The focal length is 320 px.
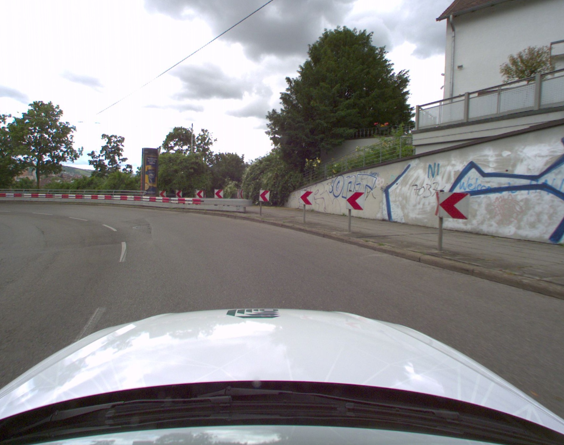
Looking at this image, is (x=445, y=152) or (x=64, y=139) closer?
(x=445, y=152)

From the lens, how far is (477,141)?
982 centimetres

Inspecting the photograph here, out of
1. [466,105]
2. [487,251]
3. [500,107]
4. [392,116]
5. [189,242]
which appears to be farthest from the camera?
[392,116]

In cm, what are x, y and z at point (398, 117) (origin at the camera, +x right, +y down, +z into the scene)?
(835, -765, 2342)

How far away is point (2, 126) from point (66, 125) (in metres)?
9.09

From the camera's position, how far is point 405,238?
865 centimetres

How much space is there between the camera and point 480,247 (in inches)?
302

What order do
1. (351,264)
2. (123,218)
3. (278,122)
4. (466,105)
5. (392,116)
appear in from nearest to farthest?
1. (351,264)
2. (466,105)
3. (123,218)
4. (278,122)
5. (392,116)

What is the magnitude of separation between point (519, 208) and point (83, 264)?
1078cm

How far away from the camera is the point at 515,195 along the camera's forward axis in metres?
8.93

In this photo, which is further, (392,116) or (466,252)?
(392,116)

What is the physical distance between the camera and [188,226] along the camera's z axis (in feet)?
41.7

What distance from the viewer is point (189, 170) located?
32.3 m

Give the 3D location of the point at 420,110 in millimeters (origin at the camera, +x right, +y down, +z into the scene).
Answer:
(5259, -4296, 12425)

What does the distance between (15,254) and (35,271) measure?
2853mm

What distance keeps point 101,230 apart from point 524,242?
13879 mm

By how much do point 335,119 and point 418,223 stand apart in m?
8.99

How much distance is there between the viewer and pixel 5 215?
1968cm

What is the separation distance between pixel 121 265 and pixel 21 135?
35799mm

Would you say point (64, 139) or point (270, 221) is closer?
point (270, 221)

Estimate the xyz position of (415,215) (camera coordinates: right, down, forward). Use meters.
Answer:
(4.61, -0.30, 11.76)

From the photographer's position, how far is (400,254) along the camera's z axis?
22.9 ft

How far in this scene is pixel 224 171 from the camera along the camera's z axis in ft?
122
